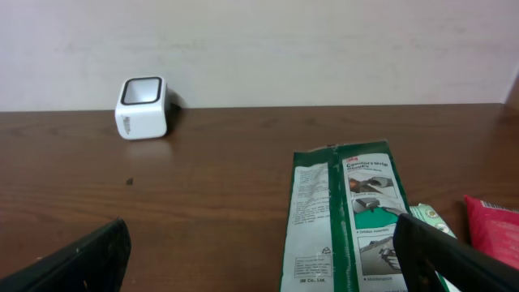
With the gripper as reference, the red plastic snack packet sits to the right.
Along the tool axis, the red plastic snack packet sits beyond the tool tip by 14.0 centimetres.
